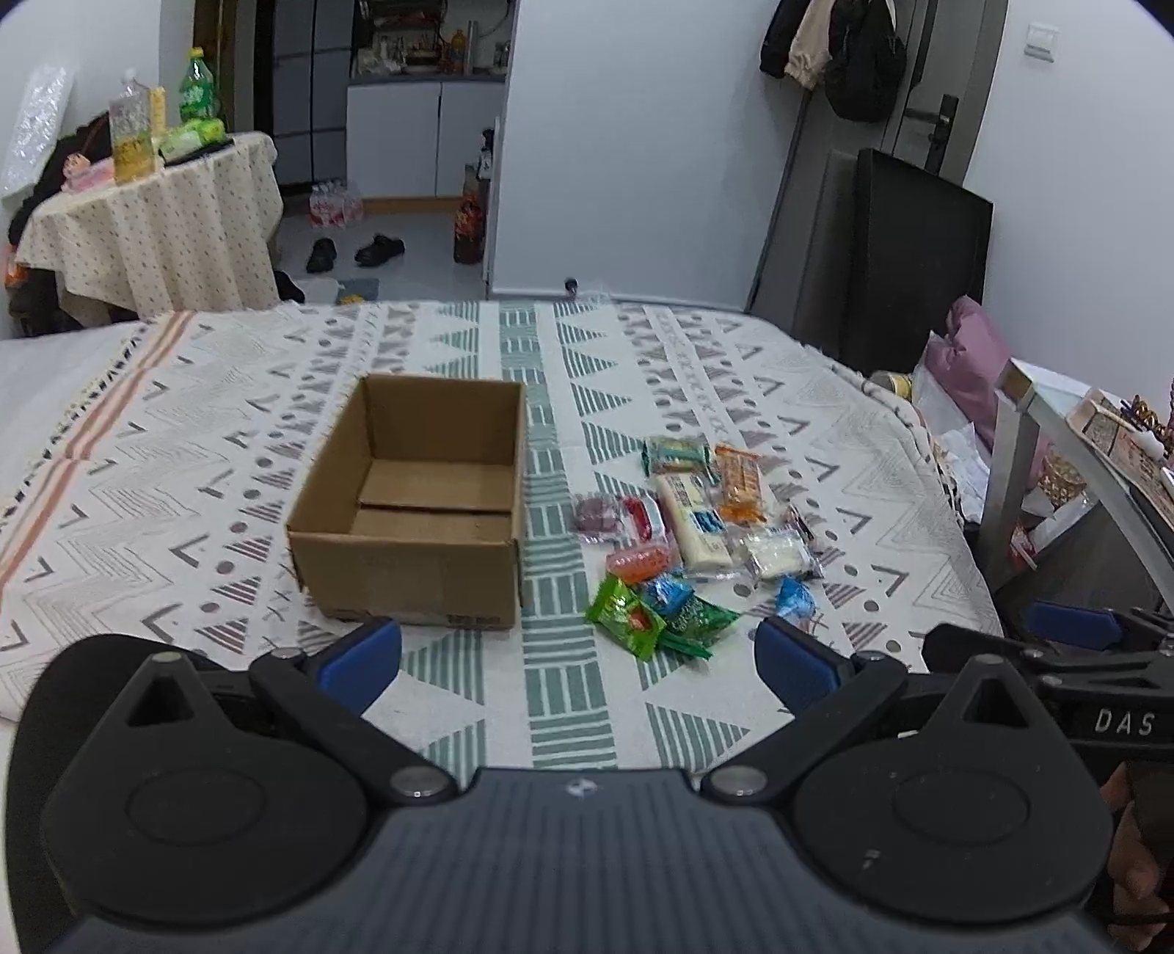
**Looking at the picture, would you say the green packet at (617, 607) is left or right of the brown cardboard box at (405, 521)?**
right

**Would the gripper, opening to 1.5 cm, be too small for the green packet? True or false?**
true

